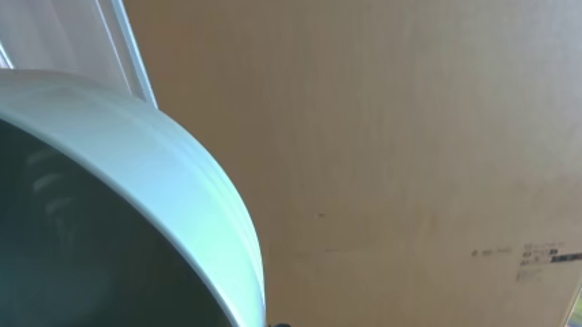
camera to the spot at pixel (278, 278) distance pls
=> The spot at pixel (278, 278) sits about 88.6 cm away.
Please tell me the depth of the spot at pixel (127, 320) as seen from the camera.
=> It's about 12.5 cm away.
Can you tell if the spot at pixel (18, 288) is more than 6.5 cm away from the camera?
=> Yep.
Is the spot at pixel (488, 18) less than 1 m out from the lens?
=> Yep.
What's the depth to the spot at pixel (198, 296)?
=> It's about 12.0 cm away.
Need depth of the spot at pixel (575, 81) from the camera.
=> Somewhere near 67.3 cm.
